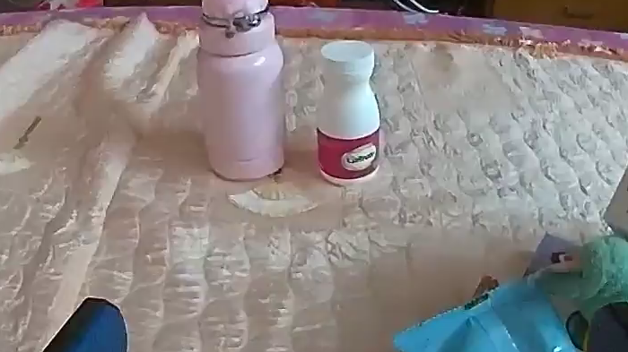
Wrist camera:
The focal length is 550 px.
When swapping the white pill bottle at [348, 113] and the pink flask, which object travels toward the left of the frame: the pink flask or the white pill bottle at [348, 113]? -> The white pill bottle.
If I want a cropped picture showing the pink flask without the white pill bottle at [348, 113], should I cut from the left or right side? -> Right.
